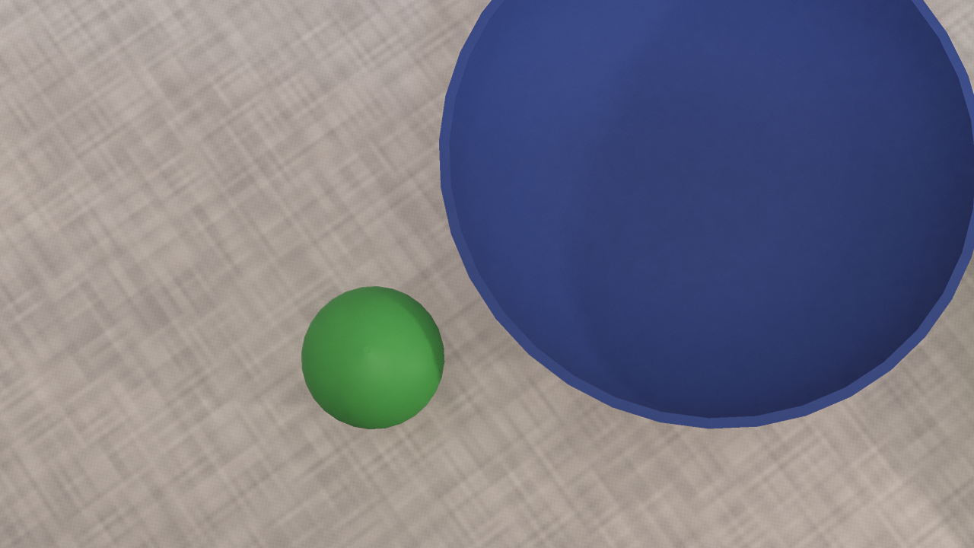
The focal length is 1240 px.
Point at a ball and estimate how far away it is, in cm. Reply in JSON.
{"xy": [373, 358], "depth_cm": 35.0}
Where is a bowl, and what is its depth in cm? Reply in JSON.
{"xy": [711, 195], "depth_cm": 39.8}
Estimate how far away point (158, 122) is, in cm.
40.5
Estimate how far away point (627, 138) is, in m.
0.401
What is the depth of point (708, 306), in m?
0.391
